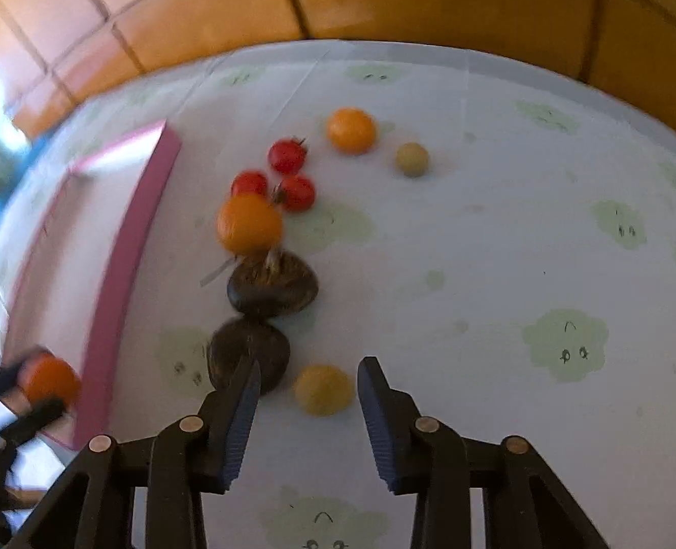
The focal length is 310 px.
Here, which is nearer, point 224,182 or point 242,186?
point 242,186

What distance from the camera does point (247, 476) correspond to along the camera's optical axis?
5.48 inches

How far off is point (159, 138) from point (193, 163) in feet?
0.141

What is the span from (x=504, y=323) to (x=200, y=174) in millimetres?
258

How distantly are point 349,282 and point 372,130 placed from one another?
11.4cm

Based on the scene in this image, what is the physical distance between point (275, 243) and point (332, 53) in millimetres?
277

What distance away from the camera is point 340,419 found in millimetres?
148

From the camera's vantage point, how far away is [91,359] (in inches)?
6.03

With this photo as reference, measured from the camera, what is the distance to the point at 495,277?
0.551 ft

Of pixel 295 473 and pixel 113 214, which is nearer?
pixel 295 473

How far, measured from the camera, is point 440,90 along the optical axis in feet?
0.807

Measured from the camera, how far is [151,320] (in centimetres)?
19.0

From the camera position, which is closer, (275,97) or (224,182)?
(224,182)

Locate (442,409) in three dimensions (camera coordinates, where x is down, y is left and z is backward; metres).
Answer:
(0.068, -0.055, -0.143)

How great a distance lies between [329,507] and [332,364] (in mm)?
79

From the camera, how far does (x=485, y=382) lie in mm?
145

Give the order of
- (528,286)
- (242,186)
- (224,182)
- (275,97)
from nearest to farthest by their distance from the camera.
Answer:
(528,286) → (242,186) → (224,182) → (275,97)

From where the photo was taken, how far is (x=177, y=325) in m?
0.186

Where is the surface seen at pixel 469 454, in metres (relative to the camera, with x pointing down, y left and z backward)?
(0.047, -0.036, -0.067)

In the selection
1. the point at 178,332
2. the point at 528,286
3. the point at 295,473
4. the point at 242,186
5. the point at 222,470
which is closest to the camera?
the point at 222,470

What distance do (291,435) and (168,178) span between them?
0.808 ft

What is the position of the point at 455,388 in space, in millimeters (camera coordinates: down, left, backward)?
(58, -62, -146)

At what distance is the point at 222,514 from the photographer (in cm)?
12.9
